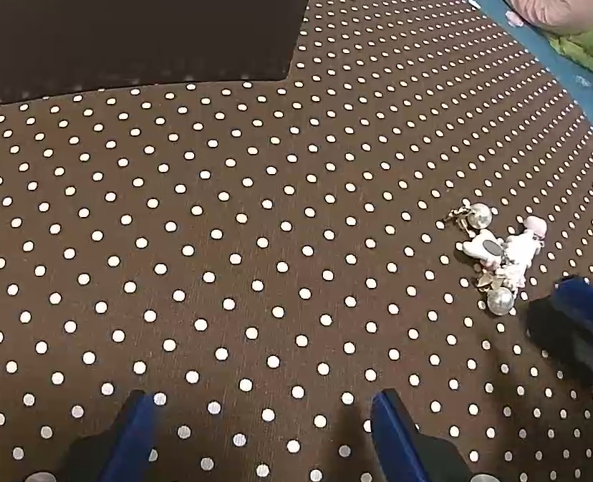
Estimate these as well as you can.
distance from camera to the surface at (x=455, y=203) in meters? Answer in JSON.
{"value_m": 0.198}
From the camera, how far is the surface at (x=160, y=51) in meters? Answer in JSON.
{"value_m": 0.179}
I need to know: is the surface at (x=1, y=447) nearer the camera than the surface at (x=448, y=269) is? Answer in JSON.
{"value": true}
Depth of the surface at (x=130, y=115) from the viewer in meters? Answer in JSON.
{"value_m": 0.180}
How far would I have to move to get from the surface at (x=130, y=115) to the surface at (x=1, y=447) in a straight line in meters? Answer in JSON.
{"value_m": 0.143}
